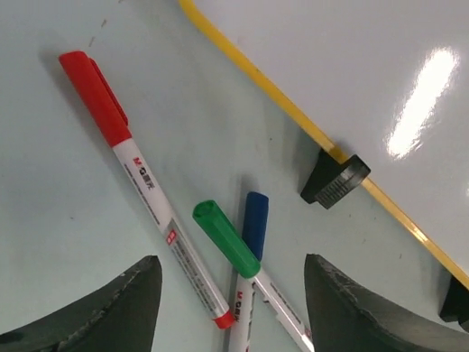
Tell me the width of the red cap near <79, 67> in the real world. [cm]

1.2 centimetres

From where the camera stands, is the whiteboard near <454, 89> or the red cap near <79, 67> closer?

the red cap

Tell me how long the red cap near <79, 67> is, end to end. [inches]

1.6 inches

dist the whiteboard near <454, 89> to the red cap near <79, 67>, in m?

0.176 metres

